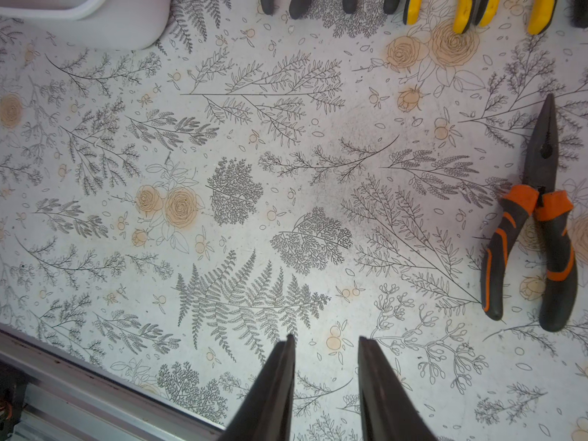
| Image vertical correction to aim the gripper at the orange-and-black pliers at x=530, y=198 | up |
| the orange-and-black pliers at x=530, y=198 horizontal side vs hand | right |
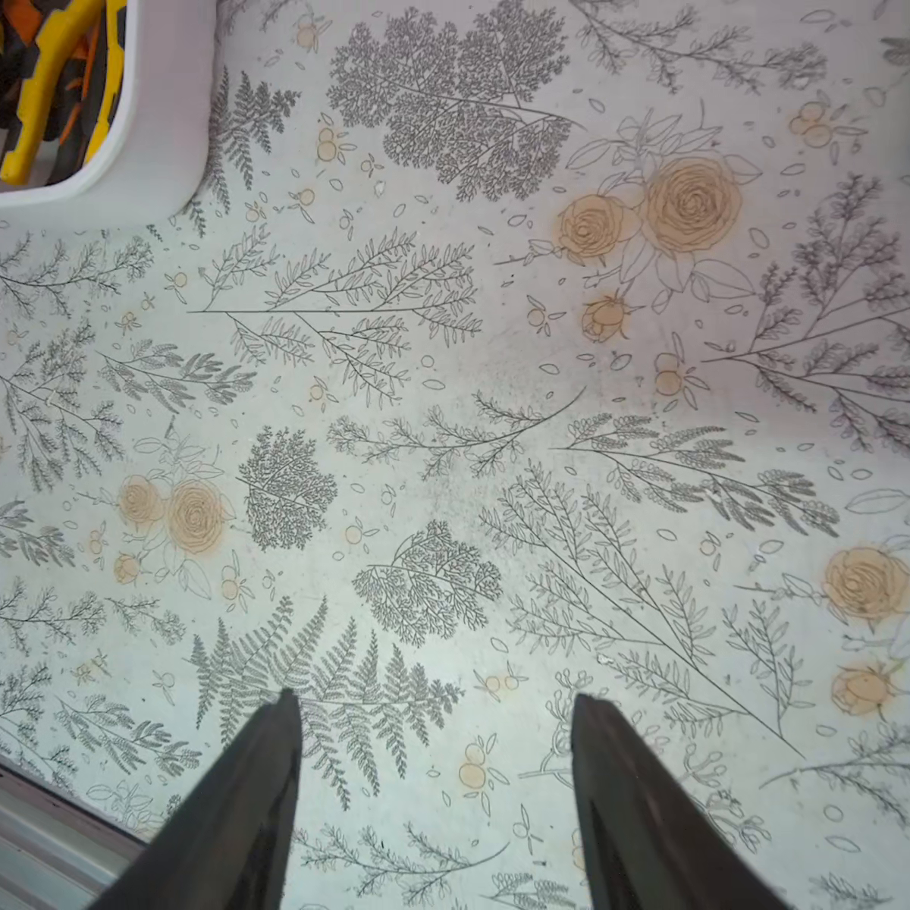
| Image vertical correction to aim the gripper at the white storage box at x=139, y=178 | up |
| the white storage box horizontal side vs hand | left |
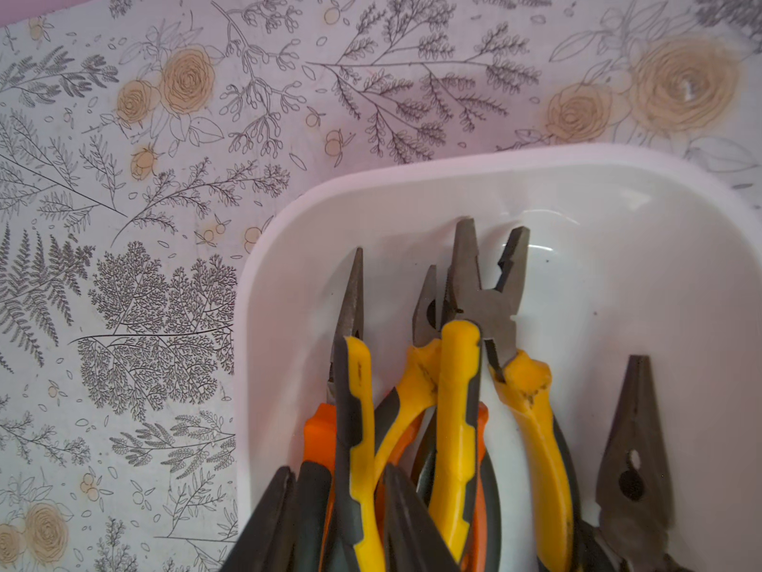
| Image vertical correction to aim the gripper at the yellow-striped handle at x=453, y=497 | down |
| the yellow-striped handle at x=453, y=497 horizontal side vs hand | right |
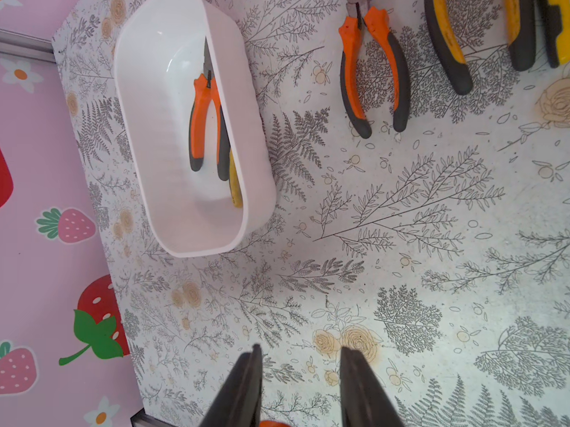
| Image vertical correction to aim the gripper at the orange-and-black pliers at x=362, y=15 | up |
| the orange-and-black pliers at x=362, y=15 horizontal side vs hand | right |
